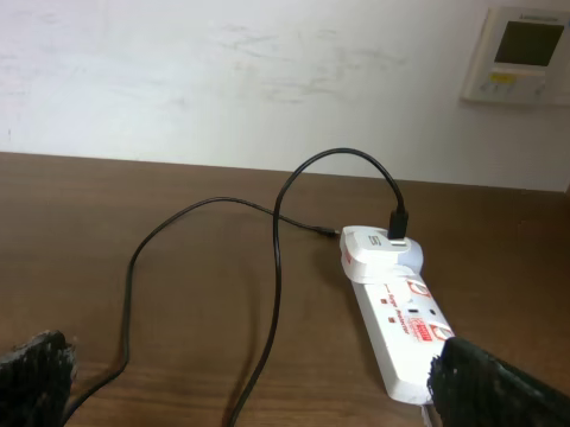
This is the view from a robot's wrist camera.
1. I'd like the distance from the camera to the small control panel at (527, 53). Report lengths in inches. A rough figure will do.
about 22 in
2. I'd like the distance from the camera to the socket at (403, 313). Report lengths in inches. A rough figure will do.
about 13 in
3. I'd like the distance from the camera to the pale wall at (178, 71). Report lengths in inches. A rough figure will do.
about 21 in
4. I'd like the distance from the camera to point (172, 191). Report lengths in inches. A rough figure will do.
about 21 in
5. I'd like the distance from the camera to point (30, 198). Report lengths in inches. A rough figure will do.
about 18 in
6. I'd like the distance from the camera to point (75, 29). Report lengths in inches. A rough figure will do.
about 20 in
